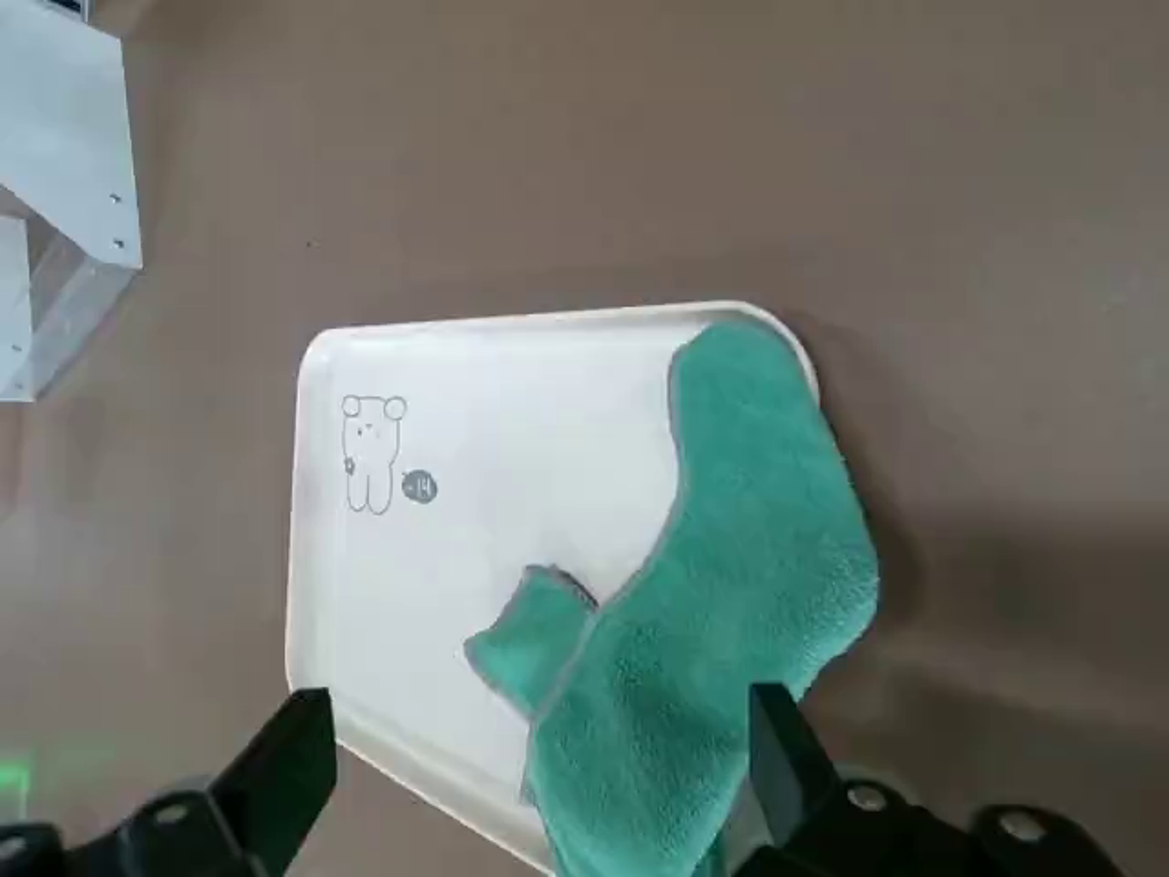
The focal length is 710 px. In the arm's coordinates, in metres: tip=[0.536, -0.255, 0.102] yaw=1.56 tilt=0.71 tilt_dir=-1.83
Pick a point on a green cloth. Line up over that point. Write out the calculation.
Green cloth: at (733, 602)
Spot straight below the gripper: (712, 632)
Offset right in the picture ≈ 0.007 m
Offset up in the picture ≈ 0.010 m
Picture right, in the arm's axes = (cos(yaw), sin(yaw)) = (cos(1.56), sin(1.56)) = (0.011, 1.000)
Picture up, in the arm's axes = (-sin(yaw), cos(yaw)) = (-1.000, 0.011)
Move = offset right · picture right + offset up · picture up = 0.007 · (0.011, 1.000) + 0.010 · (-1.000, 0.011) = (-0.010, 0.007) m
New position = tip + move = (0.536, -0.255) + (-0.010, 0.007) = (0.526, -0.248) m
Length of the move = √((-0.010)² + 0.007²) = 0.012 m
Lined up before moving (within 0.02 m)? 0.012 < 0.02, so yes
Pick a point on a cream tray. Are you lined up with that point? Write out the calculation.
Cream tray: at (450, 532)
Spot straight below the gripper: (712, 632)
Offset right in the picture ≈ -0.158 m
Offset up in the picture ≈ 0.020 m
Picture right, in the arm's axes = (cos(yaw), sin(yaw)) = (cos(1.56), sin(1.56)) = (0.011, 1.000)
Picture up, in the arm's axes = (-sin(yaw), cos(yaw)) = (-1.000, 0.011)
Move = offset right · picture right + offset up · picture up = -0.158 · (0.011, 1.000) + 0.020 · (-1.000, 0.011) = (-0.022, -0.158) m
New position = tip + move = (0.536, -0.255) + (-0.022, -0.158) = (0.514, -0.413) m
Length of the move = √((-0.022)² + (-0.158)²) = 0.160 m
Lined up (within 0.02 m)? 0.160 ≥ 0.02, so no
